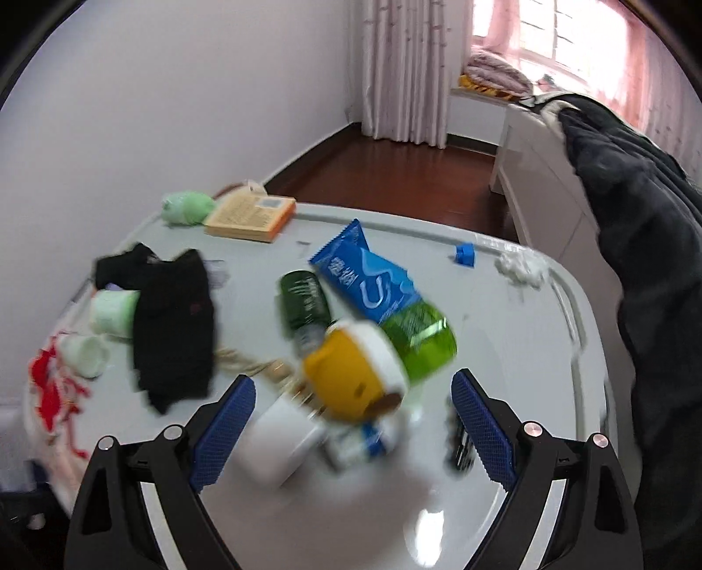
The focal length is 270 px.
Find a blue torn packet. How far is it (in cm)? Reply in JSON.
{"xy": [371, 282], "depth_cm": 20.7}
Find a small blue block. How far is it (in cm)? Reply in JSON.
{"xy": [466, 250], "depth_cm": 24.5}
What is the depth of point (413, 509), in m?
0.13
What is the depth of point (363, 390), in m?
0.13
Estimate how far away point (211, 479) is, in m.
0.06
